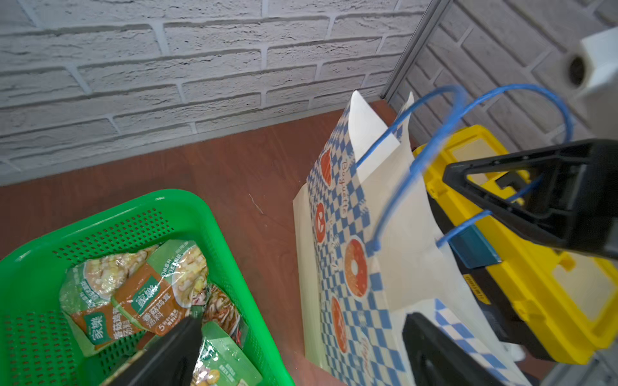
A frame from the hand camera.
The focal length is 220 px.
<question>What lateral offset do the fingertips have to make up to be aligned with the white bag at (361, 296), in mm?</question>
<answer>right by 50</answer>
<question>How far forward until the jaws are level with the white bag, in mm? Number only.</question>
<answer>72</answer>
